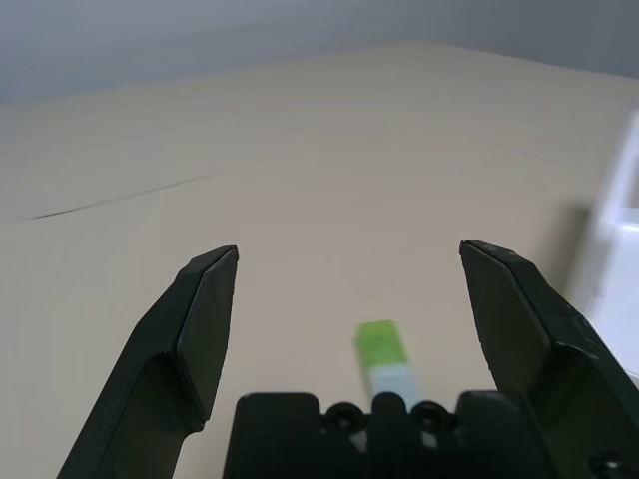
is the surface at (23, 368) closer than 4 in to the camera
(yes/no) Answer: no
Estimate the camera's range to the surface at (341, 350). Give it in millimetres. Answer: 251 mm
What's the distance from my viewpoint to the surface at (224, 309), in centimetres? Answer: 11.0 cm
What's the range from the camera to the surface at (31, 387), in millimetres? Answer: 239 mm
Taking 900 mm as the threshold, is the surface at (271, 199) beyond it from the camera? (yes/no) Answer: no
